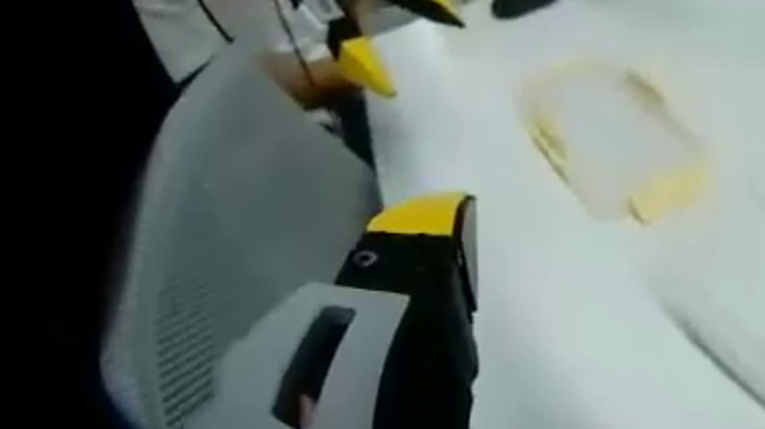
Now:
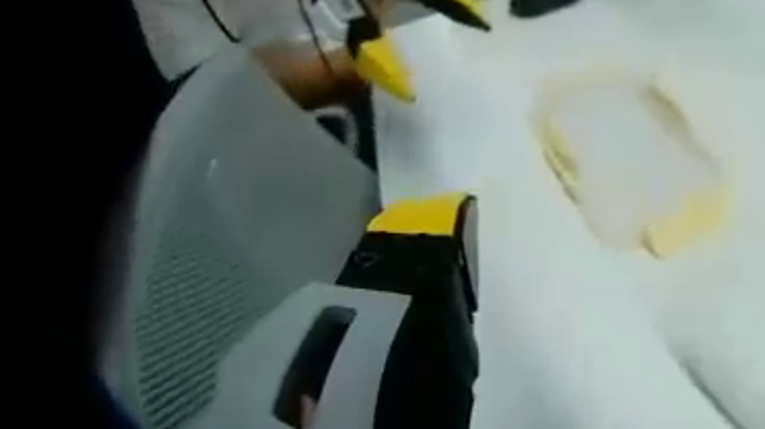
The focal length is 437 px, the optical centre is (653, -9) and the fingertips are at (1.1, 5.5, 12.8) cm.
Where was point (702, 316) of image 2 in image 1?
[692, 278]
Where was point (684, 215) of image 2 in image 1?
[668, 186]
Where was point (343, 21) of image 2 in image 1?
[323, 22]
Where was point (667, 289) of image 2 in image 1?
[655, 253]
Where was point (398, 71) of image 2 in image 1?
[378, 68]
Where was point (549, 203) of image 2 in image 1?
[538, 180]
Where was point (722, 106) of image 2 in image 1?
[700, 89]
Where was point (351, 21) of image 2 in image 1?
[331, 22]
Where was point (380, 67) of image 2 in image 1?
[361, 65]
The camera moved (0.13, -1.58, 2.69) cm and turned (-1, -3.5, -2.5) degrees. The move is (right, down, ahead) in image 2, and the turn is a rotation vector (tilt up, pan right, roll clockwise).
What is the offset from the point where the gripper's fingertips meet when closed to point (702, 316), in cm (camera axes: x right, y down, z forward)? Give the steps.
Same point in image 1: (692, 278)
Lens distortion: too large to triangulate
Estimated depth ≈ 20.3 cm
Right of the camera ≈ 2.8 cm
Down from the camera ≈ 19.1 cm
From the fingertips = (right, down, depth) - fingertips = (2.8, 19.1, 20.3) - (1.1, 5.5, 12.8) = (1.7, 13.6, 7.5) cm
Between the fingers? no
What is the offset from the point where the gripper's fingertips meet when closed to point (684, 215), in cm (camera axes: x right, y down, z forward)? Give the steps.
Same point in image 1: (668, 186)
Lens distortion: too large to triangulate
Estimated depth ≈ 27.4 cm
Right of the camera ≈ 2.1 cm
Down from the camera ≈ 15.6 cm
From the fingertips = (right, down, depth) - fingertips = (2.1, 15.6, 27.4) - (1.1, 5.5, 12.8) = (1.0, 10.1, 14.6) cm
Between the fingers? no
